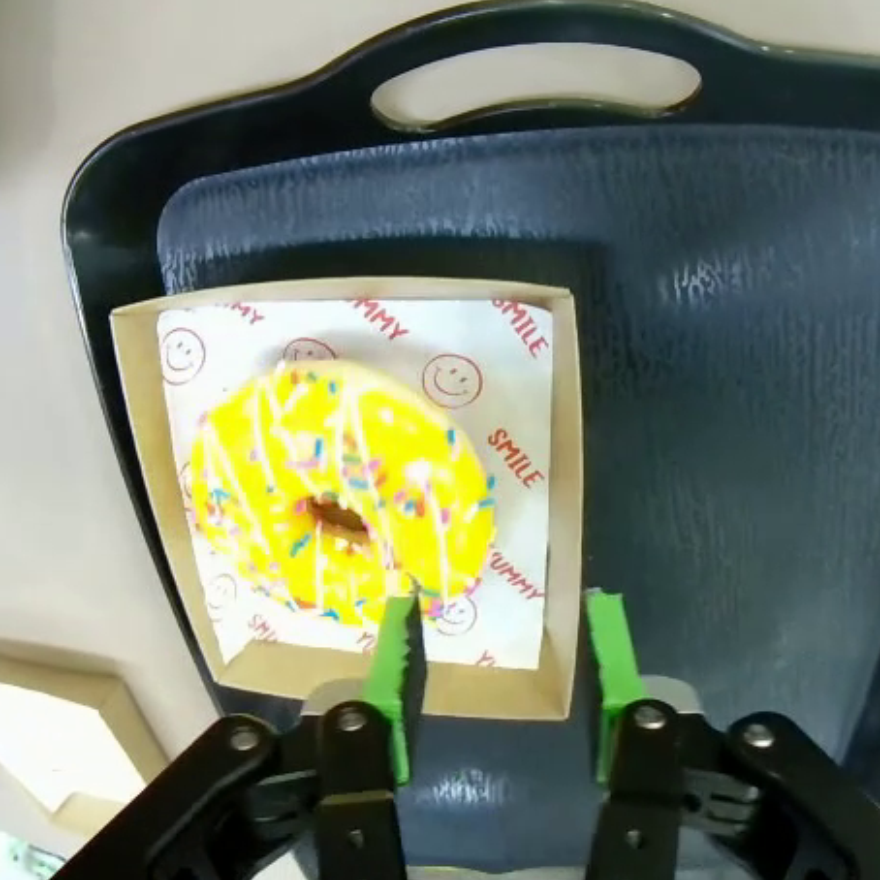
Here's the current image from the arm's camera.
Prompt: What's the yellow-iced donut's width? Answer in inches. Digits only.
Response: 3.5

